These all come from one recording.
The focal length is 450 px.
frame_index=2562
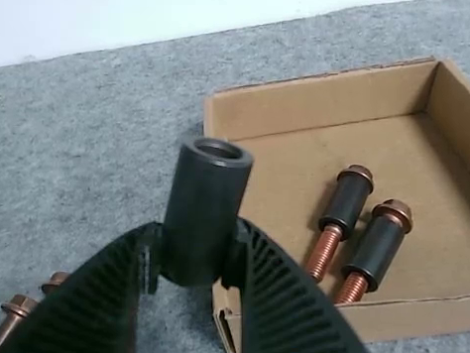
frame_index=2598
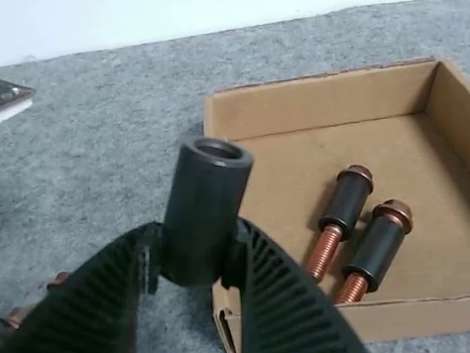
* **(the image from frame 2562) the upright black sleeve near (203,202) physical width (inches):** 0.7
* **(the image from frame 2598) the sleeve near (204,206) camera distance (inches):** 4.5
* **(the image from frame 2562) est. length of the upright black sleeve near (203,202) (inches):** 1.6
